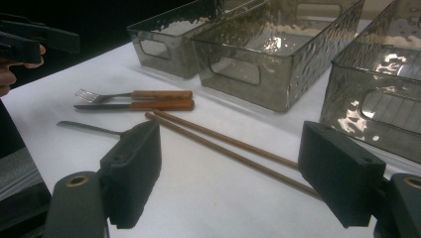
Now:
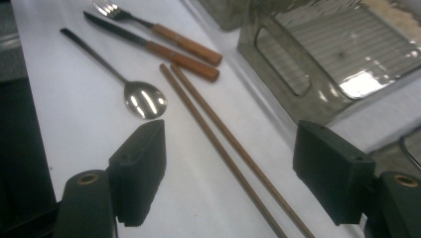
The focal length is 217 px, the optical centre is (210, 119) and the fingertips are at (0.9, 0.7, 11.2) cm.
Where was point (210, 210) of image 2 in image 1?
[226, 195]
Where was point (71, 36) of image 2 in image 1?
[66, 123]
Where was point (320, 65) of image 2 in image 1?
[259, 52]
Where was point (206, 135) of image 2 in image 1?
[199, 143]
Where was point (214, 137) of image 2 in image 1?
[207, 141]
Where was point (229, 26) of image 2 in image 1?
[190, 74]
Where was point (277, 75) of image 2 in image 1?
[239, 81]
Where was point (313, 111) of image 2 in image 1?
[273, 86]
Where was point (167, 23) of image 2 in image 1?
[142, 89]
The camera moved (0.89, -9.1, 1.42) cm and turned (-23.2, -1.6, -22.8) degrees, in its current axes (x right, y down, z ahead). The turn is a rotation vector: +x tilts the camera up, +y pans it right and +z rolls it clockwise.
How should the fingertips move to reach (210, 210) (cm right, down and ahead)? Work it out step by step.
In image 1: (226, 195)
Lens distortion: small
Without the rotation = (226, 195) rotated by (23.2, 1.6, 22.8) degrees = (219, 108)
Parallax in y = 108 - 210 = -102 px
Pixels from centre = 108 - 119 = -11 px
Depth = (focal length * move down - pixels from centre * move ahead) / parallax = (217 * (-9.1) - (-11) * 1.42) / (-102) = (-1974.7 - (-15.62)) / (-102) = -1959.08 / (-102) = 19.2 cm
Right of the camera = (x - centre x) * depth / focal length = (210 - 210) * 19.2 / 217 = 0.0 cm
Down from the camera = (y - centre y) * depth / focal length = (210 - 119) * 19.2 / 217 = 8.1 cm
From the fingertips = (right, down, depth) - fingertips = (0.0, 8.1, 19.2) - (0.9, 0.7, 11.2) = (-0.9, 7.4, 8.0) cm
Between the fingers? no
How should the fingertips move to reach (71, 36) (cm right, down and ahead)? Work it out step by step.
In image 1: (66, 123)
Lens distortion: small
Without the rotation = (66, 123) rotated by (23.2, 1.6, 22.8) degrees = (85, -31)
Parallax in y = -31 - 36 = -67 px
Pixels from centre = -31 - 119 = -150 px
Depth = (focal length * move down - pixels from centre * move ahead) / parallax = (217 * (-9.1) - (-150) * 1.42) / (-67) = (-1974.7 - (-213)) / (-67) = -1761.7 / (-67) = 26.3 cm
Right of the camera ~ -17.0 cm
Down from the camera ~ -10.2 cm
From the fingertips = (right, down, depth) - fingertips = (-17.0, -10.2, 26.3) - (0.9, 0.7, 11.2) = (-17.9, -10.9, 15.1) cm
Between the fingers? no
